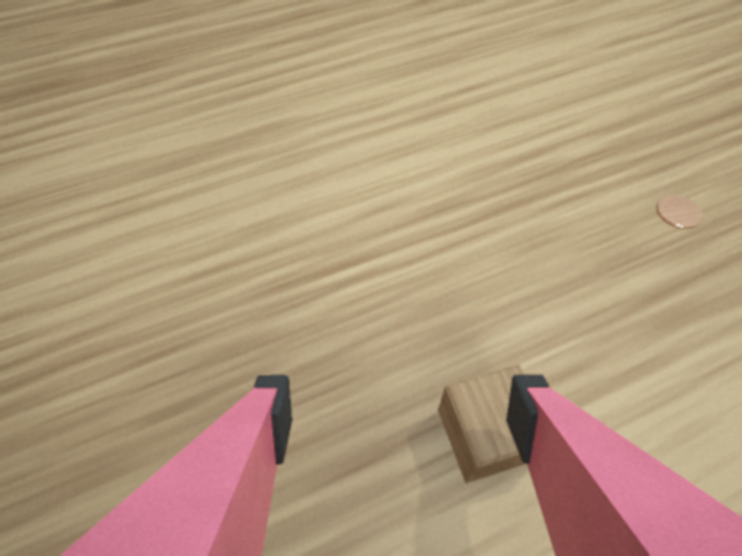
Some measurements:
Prompt: Looking at this frame, how far are the fingertips from the cube (centimeters)? Number only.
Response: 3.4

Prompt: Looking at this frame, how far are the fingertips from the coin (centimeters)? Number only.
Response: 19.4

Prompt: Looking at this frame, how far are the fingertips from the surface at (171, 388) (centimeters)? Number only.
Response: 10.8

Prompt: Looking at this frame, how far are the fingertips from the surface at (326, 25) (centimeters)? Number only.
Response: 30.8

Prompt: Looking at this frame, how far are the fingertips from the surface at (507, 359) (centimeters)? Number only.
Response: 7.7

